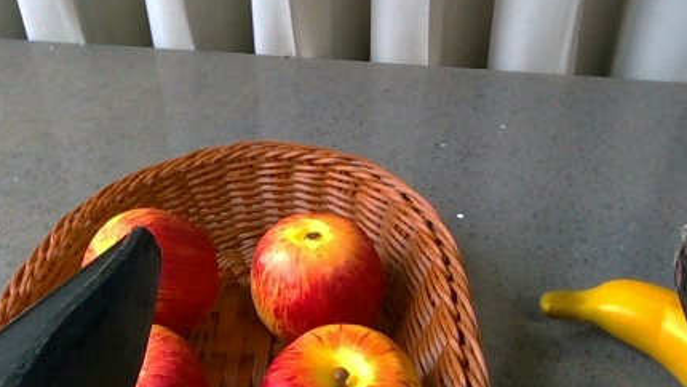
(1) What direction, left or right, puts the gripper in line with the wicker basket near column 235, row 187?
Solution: left
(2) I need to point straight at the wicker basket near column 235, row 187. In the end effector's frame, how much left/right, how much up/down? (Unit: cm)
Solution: 8.7 left, 18.5 down
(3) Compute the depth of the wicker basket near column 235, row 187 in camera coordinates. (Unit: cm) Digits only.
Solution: 42.6
